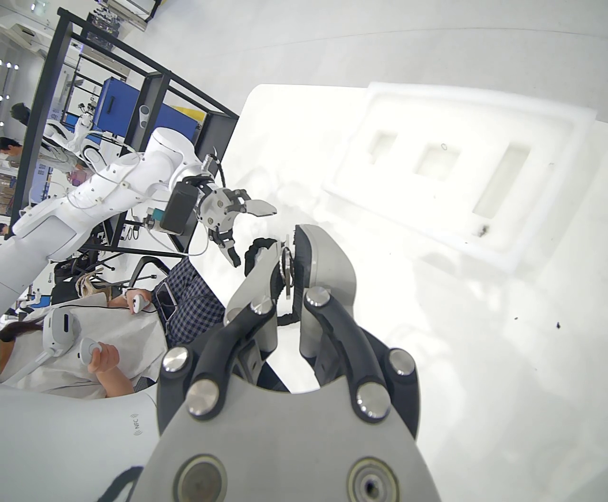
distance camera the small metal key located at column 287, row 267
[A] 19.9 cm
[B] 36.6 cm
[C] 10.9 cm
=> [C]
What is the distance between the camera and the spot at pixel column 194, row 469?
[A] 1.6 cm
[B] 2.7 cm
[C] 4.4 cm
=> [C]
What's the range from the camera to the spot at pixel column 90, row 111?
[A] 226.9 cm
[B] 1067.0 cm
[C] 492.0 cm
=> [A]
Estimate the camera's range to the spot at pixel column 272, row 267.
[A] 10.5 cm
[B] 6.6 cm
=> [A]
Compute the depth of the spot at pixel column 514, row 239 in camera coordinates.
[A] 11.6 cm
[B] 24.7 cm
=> [B]
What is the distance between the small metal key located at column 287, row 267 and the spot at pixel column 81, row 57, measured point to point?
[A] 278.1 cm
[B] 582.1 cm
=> [B]
